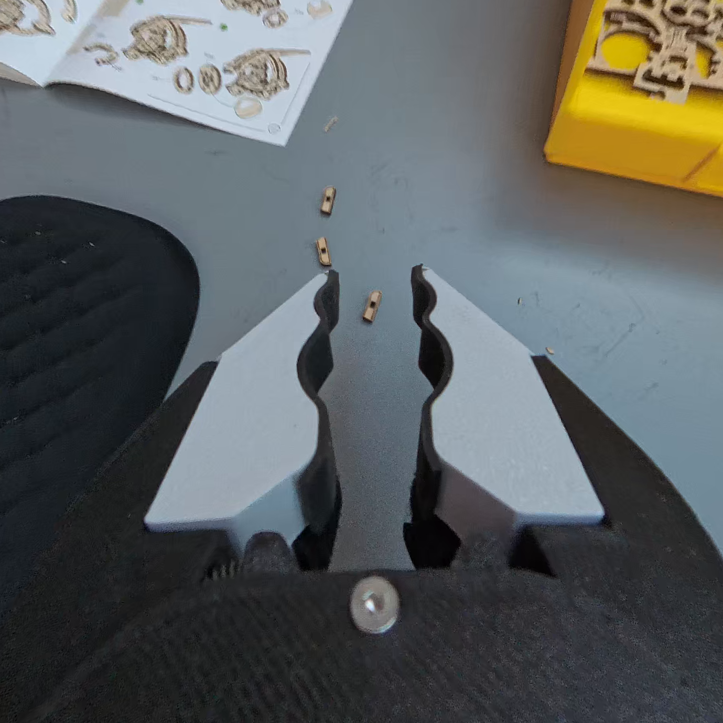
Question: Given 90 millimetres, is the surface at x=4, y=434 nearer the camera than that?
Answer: No.

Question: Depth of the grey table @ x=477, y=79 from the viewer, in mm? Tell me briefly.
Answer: About 219 millimetres from the camera.

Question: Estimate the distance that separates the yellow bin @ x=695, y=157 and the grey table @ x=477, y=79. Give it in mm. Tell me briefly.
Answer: About 122 millimetres, straight-line.

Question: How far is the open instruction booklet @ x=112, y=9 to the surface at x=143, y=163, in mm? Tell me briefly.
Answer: It comes to 107 millimetres.

